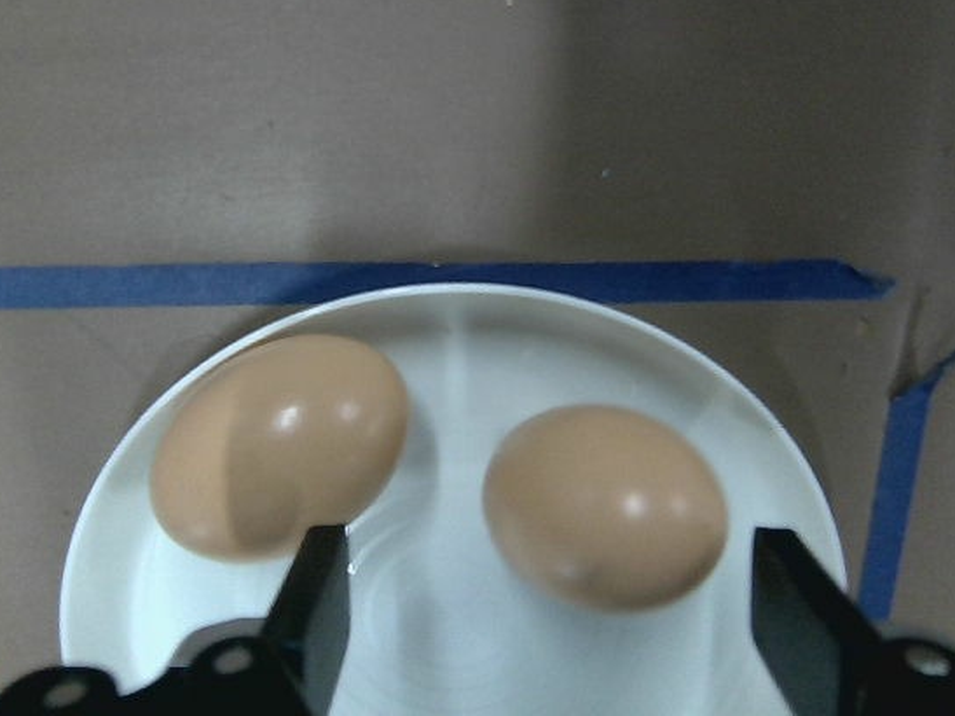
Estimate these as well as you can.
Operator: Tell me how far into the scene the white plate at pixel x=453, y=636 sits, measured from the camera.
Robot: Estimated at 8.0in.
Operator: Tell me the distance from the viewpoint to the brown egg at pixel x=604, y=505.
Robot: 6.3in.
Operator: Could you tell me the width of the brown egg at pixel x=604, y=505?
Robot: I'd say 2.0in.
